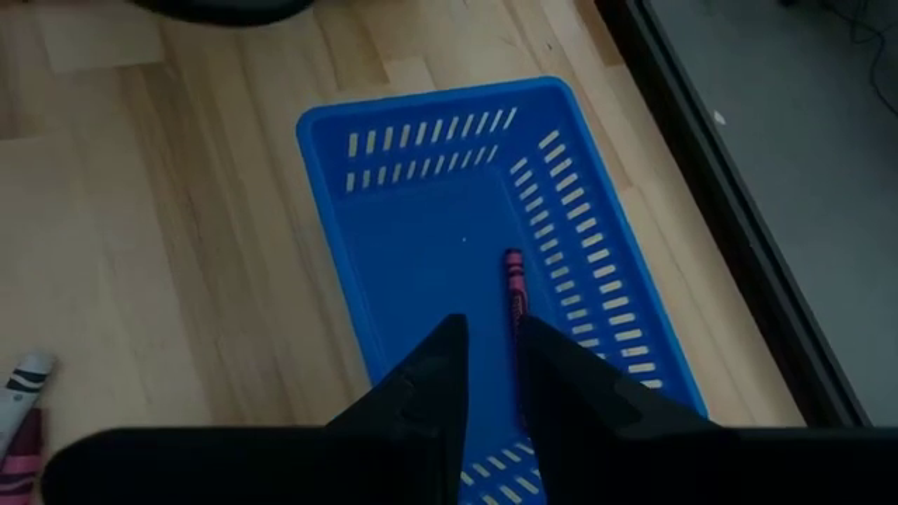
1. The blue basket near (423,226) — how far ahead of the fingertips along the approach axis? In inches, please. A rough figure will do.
4
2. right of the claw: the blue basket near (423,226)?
No.
